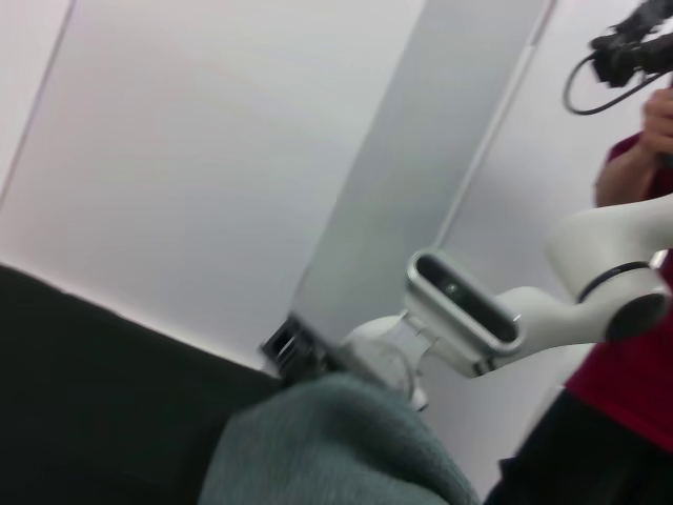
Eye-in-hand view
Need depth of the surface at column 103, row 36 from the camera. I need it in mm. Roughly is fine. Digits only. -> 783
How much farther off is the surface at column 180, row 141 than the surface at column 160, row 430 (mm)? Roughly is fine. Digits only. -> 174
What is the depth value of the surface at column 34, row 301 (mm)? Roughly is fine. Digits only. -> 789
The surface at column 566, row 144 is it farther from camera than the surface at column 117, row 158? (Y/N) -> Y
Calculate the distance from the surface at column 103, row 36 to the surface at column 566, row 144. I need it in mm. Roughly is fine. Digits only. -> 813
